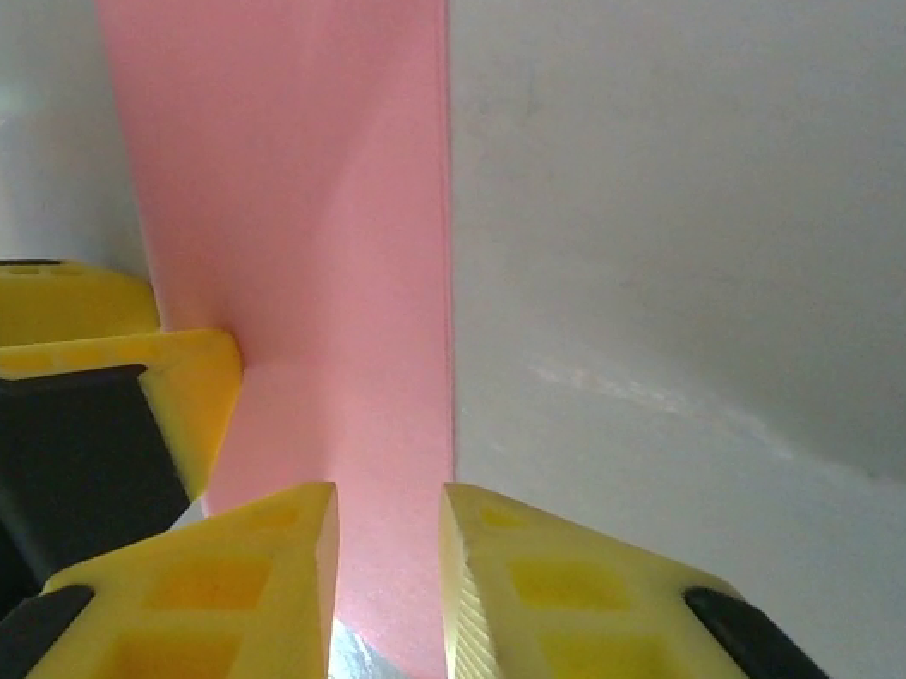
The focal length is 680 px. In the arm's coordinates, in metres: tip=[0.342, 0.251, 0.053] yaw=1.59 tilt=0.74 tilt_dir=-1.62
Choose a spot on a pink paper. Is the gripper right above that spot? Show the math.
Pink paper: pixel (273, 23)
Spot straight below the gripper: (539, 392)
Offset right in the picture ≈ -0.067 m
Offset up in the picture ≈ 0.060 m
Picture right, in the arm's axes = (cos(yaw), sin(yaw)) = (cos(1.59), sin(1.59)) = (-0.019, 1.000)
Picture up, in the arm's axes = (-sin(yaw), cos(yaw)) = (-1.000, -0.019)
Move = offset right · picture right + offset up · picture up = -0.067 · (-0.019, 1.000) + 0.060 · (-1.000, -0.019) = (-0.059, -0.068) m
New position = tip + move = (0.342, 0.251) + (-0.059, -0.068) = (0.283, 0.183) m
Length of the move = √((-0.059)² + (-0.068)²) = 0.090 m
Lined up (within 0.02 m)? 0.090 ≥ 0.02, so no
